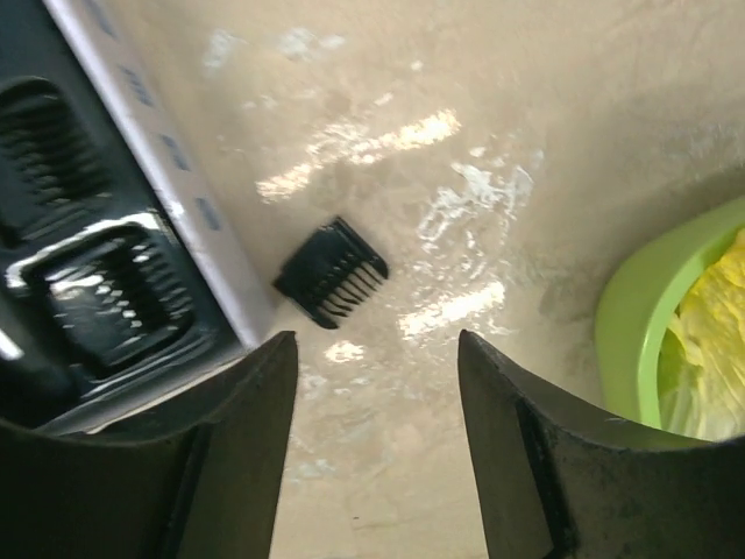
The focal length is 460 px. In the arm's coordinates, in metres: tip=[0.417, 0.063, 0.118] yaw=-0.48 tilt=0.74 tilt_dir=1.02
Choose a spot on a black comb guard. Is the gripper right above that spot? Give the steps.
Black comb guard: at (334, 270)
Where the gripper would land: (367, 295)
Offset right in the image ≈ -0.017 m
Offset up in the image ≈ 0.015 m
Image right, in the arm's axes = (cos(yaw), sin(yaw)) = (cos(-0.48), sin(-0.48)) = (0.887, -0.462)
Image up, in the arm's axes = (-sin(yaw), cos(yaw)) = (0.462, 0.887)
Move = offset right * image right + offset up * image up = -0.017 * (0.887, -0.462) + 0.015 * (0.462, 0.887) = (-0.008, 0.021) m
Target = tip + move = (0.417, 0.063) + (-0.008, 0.021) = (0.409, 0.084) m
Distance to move = sqrt((-0.008)^2 + 0.021^2) = 0.022 m
Lined up (within 0.02 m)? 0.022 >= 0.02, so no
